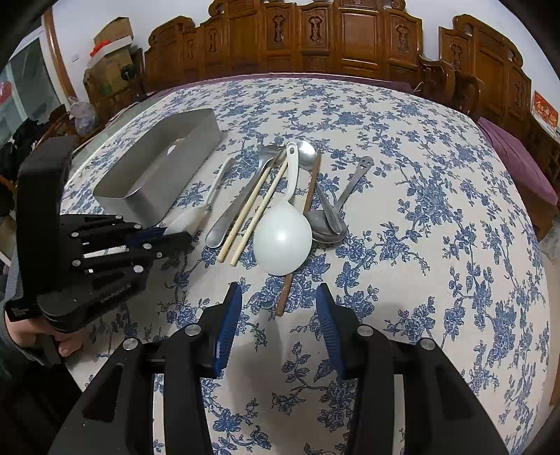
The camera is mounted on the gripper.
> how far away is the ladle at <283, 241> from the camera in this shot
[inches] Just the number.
6.7
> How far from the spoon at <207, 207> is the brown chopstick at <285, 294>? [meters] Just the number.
0.132
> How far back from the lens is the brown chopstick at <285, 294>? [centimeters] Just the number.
16.4
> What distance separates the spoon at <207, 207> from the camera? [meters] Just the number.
0.229
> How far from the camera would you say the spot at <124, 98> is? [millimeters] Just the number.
1191
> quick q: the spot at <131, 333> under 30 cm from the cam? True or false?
true
